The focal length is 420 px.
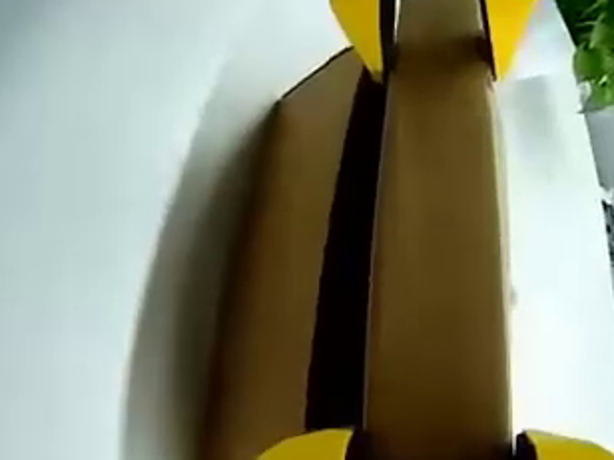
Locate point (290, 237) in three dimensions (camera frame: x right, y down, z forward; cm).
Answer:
(-0.8, 0.4, 20.2)

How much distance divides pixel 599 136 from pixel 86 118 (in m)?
1.847

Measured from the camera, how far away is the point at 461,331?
0.108m

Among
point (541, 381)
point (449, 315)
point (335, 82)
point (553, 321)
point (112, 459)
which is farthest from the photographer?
point (553, 321)

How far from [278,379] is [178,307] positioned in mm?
80

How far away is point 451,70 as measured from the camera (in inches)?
6.40

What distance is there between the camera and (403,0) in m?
0.201

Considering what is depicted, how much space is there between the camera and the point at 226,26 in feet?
0.907

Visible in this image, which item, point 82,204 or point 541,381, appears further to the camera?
point 541,381

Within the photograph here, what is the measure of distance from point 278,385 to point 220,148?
15.2 centimetres

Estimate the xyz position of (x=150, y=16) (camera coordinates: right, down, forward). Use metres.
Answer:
(-0.112, -0.136, 0.238)

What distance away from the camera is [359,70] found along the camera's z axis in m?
0.212

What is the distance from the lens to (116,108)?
216 mm

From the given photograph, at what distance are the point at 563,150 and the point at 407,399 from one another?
2.689 ft

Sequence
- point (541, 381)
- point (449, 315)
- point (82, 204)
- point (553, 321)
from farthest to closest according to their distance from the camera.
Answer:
point (553, 321) → point (541, 381) → point (82, 204) → point (449, 315)

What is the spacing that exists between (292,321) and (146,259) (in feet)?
0.298

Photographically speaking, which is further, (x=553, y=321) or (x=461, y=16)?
(x=553, y=321)

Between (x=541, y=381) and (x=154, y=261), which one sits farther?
(x=541, y=381)

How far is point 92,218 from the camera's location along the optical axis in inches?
7.78

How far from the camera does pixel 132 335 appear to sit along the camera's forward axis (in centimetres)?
19.6

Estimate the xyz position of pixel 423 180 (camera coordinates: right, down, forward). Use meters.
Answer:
(0.039, -0.017, 0.136)

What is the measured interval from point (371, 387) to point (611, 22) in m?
0.641

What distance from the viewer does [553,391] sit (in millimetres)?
458
